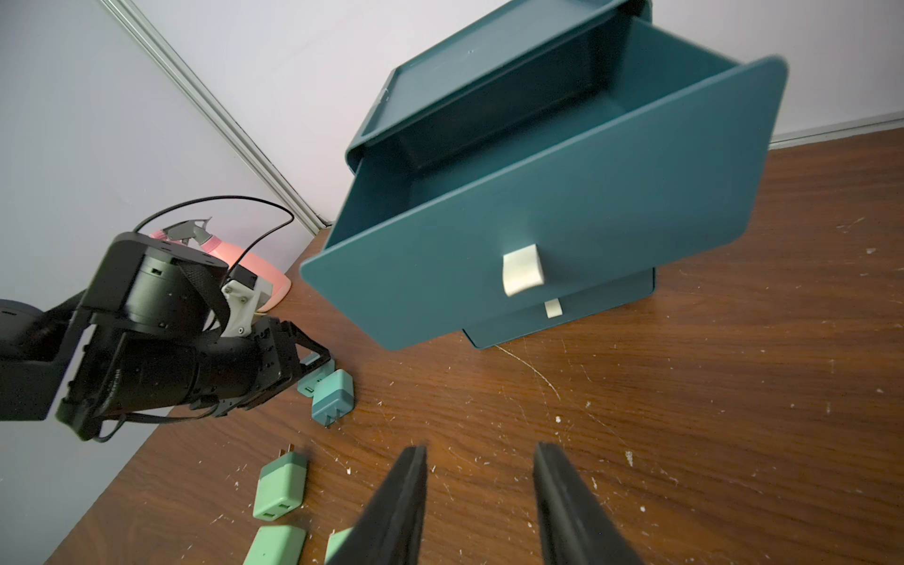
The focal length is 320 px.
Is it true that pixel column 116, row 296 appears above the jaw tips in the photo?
yes

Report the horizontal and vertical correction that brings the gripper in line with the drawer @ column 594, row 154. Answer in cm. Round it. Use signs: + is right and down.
(5, -8)

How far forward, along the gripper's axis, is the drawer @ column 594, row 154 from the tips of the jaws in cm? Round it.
6

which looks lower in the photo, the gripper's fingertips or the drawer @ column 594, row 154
the gripper's fingertips

